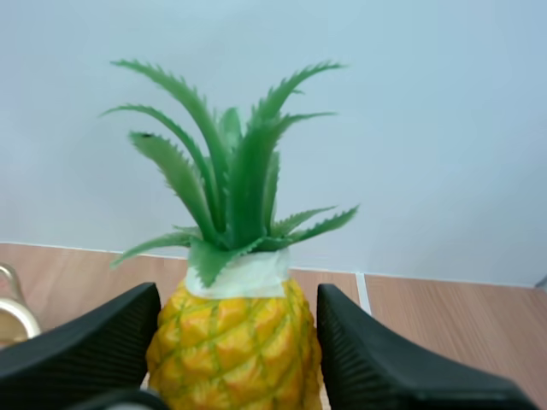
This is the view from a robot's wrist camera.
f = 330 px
Determine whether the point at (473, 49) is positioned farther from the camera than the point at (432, 300). Reply YES or NO.
NO.
Determine whether the point at (344, 173) is positioned farther from the camera than the point at (365, 299). Reply YES or NO.
NO.
At what distance from the camera does the point at (482, 108) appear? No need to be exact. Say it as you would aloud.
Eleven inches.
how far away is the point at (344, 173) from the point at (161, 50)
No need to be exact. Say it as you would aloud.
Eight inches.
What depth would a depth sensor at the camera report for the point at (161, 50)? No need to be exact. Say it as you would aloud.
Ten inches.
Estimate the true distance between the point at (365, 299) and the point at (432, 300). No need to be exact. Say it as you would aloud.
Four inches.
What's the distance from my viewpoint to the point at (59, 90)? No need to be exact. Say it as you would aloud.
Eleven inches.
how far apart the point at (482, 108) and the point at (59, 90)
No need to be exact. Say it as you would aloud.
Fifteen inches.
